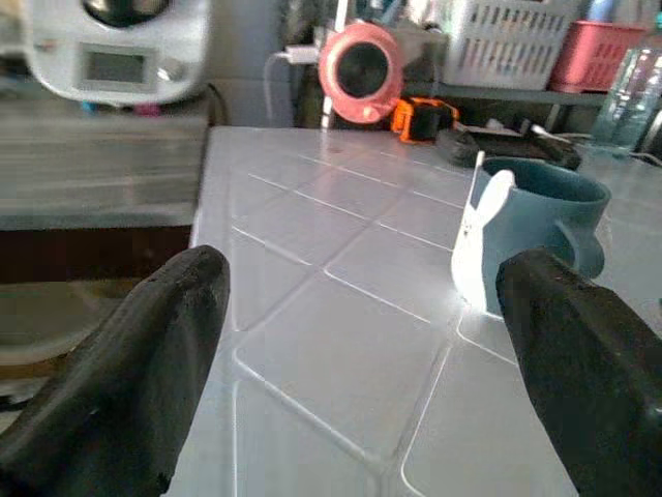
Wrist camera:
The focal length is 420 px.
Along the camera's viewing axis, the white table at (341, 300) is 288 millimetres out.
Weighing the spot at pixel (161, 276) against the round pink fan at (357, 64) for camera distance, the nearer is the spot at pixel (161, 276).
The camera's distance to the spot at pixel (349, 283) comes out to 309 millimetres.
The range from the camera to the spot at pixel (507, 17) is 687 millimetres.
The distance between the lens and the spot at pixel (633, 227) is 456 millimetres.
Seen from the camera, the spot at pixel (163, 194) lies at a depth of 429 millimetres.
The segment joining the round pink fan at (357, 64) and the white table at (341, 300) has a length of 484 millimetres.
Measured point to point, the spot at pixel (349, 283) and the spot at pixel (507, 17) are 620 millimetres apart.
